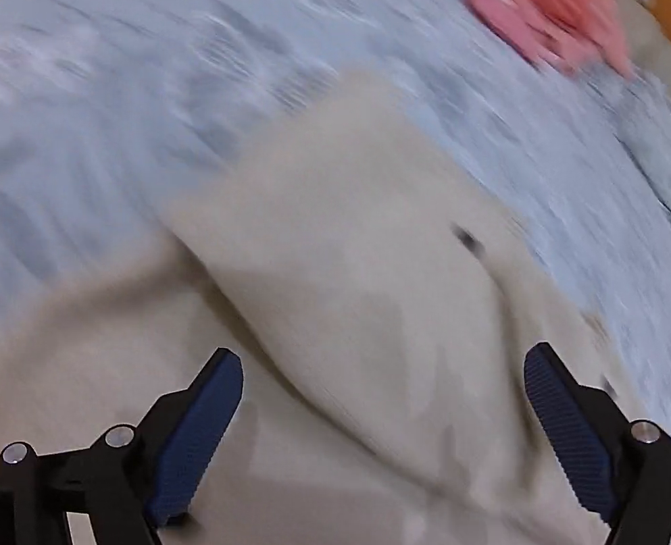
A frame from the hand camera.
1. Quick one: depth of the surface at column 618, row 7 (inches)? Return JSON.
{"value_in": 42.2}
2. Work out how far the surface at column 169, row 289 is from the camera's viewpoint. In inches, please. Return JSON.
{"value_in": 6.6}
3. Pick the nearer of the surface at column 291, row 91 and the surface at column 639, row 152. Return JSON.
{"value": "surface at column 291, row 91"}
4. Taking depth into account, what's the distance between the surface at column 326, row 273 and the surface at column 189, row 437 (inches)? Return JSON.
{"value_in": 5.0}
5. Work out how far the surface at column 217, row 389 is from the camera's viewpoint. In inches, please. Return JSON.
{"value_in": 3.9}
